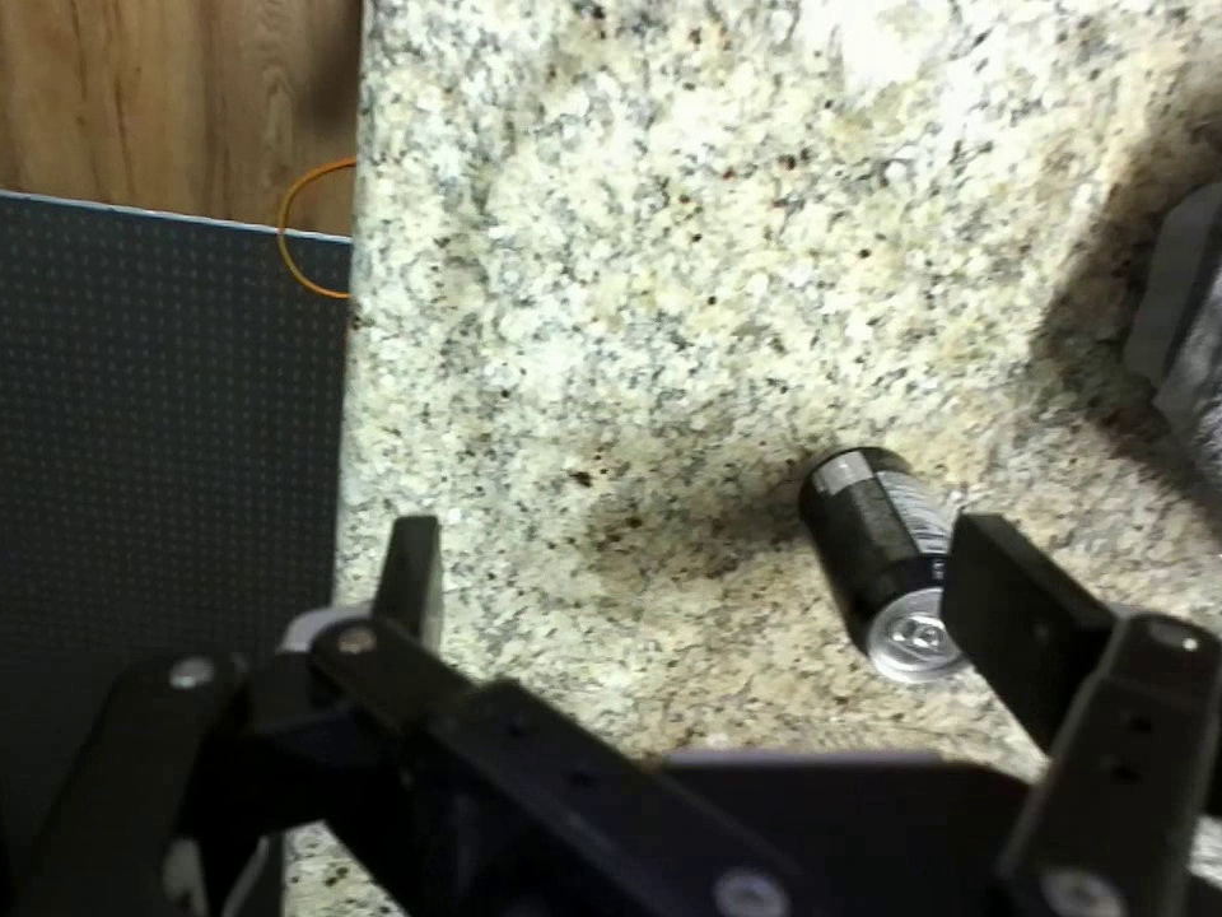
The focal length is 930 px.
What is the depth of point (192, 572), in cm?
153.9
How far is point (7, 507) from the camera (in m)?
1.482
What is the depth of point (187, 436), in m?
1.411
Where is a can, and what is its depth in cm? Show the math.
Pixel: (872, 513)
Edges: (847, 449), (939, 678)
Size in pixels = sqrt((939 - 847)^2 + (678 - 449)^2) = 247 px
Physical size: about 12.3 cm
Distance = focal length * physical size / size in pixels = 930 * 12.3 / 247 = 46.3 cm
